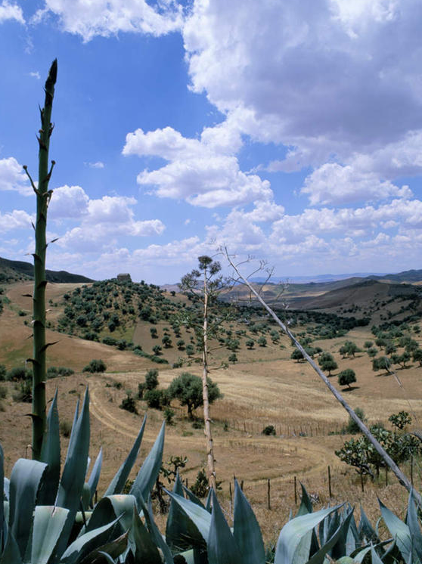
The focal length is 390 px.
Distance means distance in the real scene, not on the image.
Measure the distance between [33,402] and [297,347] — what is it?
1.91 m

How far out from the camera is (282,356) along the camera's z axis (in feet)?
240

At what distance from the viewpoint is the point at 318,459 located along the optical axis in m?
22.1

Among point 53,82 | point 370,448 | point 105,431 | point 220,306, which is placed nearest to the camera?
point 53,82

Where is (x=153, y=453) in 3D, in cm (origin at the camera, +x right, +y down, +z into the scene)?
(-43, 127, 286)

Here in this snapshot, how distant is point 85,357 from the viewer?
55340 mm

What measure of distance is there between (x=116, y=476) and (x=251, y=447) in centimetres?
2413

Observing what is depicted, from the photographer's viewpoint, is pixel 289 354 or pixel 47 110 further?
pixel 289 354

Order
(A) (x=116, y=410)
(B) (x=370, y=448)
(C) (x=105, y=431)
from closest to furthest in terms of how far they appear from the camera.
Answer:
(B) (x=370, y=448) → (C) (x=105, y=431) → (A) (x=116, y=410)

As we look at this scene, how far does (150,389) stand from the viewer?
37116 millimetres

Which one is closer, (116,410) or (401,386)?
(401,386)

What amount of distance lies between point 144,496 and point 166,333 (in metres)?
74.0

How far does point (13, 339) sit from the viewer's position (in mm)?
57205

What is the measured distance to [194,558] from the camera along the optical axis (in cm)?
207

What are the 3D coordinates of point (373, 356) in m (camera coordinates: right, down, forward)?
(23.54, 10.89, 55.50)

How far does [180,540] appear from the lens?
2.34 metres

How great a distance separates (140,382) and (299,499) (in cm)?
2773

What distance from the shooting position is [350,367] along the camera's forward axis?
54426 mm

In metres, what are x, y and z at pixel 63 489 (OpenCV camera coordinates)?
(-0.91, 1.29, 2.39)

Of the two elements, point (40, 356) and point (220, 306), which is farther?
point (220, 306)

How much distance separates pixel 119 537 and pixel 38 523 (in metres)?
0.46

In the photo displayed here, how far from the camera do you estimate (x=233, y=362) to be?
6490 centimetres

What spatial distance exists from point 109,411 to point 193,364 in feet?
120
